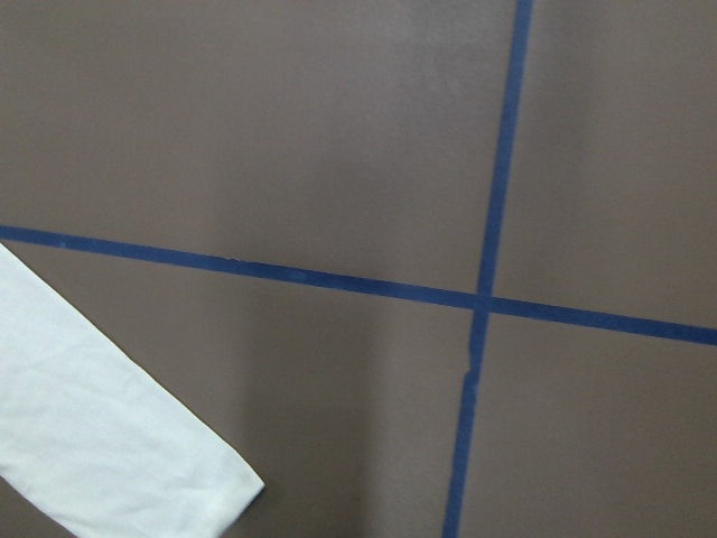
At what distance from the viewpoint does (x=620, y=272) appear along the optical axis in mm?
323

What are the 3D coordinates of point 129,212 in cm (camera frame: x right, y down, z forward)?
(-15.9, -3.8, 35.7)

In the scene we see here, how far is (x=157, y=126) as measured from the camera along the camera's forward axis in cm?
35.4

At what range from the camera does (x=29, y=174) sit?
14.34 inches

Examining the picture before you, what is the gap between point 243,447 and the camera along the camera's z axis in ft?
1.144

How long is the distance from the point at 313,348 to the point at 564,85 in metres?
0.232

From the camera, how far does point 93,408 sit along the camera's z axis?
359 millimetres

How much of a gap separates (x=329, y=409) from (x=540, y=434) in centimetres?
13.6

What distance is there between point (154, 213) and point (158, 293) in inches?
2.15

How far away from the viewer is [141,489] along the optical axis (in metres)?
0.355

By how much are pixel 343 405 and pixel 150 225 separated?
179 mm

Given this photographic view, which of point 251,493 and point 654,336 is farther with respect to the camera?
point 251,493

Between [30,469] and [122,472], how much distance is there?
0.226 ft

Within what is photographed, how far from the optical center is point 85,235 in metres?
0.360

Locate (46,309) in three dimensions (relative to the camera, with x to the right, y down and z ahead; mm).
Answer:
(-220, 30, 363)

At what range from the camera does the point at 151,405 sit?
1.164 feet

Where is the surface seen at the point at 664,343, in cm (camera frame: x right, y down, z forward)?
(18.9, 4.7, 32.1)

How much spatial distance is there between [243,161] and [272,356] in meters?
0.132

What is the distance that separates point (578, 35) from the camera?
1.067ft

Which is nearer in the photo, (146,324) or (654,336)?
(654,336)

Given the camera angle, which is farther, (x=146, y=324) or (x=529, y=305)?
(x=146, y=324)
